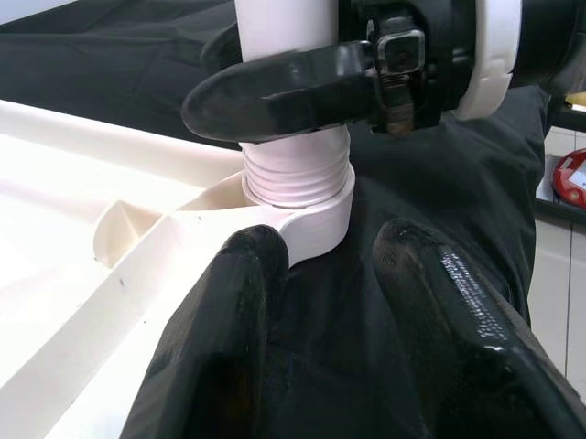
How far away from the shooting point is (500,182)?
210mm

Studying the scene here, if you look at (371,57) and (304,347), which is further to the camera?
(304,347)

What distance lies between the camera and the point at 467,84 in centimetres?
10.9

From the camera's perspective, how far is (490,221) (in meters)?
0.192

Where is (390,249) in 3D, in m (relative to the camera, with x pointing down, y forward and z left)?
(0.007, 0.090, -0.023)

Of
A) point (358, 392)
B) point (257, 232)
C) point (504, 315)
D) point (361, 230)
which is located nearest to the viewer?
point (504, 315)

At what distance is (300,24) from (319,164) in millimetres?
49

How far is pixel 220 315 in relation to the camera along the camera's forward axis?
0.060m

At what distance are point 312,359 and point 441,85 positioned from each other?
0.102 metres

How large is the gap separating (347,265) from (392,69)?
3.56 inches

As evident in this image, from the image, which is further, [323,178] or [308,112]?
[323,178]

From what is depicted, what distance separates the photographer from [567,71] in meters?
0.113

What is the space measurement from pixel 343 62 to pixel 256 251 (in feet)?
0.193

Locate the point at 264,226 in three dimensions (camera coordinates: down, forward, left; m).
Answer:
(0.002, 0.098, 0.009)

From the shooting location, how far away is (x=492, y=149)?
225 millimetres

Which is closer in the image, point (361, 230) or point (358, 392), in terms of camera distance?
point (358, 392)

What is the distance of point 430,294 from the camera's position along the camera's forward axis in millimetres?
67

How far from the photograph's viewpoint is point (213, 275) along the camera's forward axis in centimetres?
6.9

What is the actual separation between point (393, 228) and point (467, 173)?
0.452 ft

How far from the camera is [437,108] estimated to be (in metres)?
0.113

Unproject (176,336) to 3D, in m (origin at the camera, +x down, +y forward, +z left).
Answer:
(0.019, 0.061, 0.020)

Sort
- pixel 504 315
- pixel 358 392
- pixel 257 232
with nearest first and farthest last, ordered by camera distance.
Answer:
pixel 504 315, pixel 257 232, pixel 358 392

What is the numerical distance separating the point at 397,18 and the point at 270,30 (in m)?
0.039
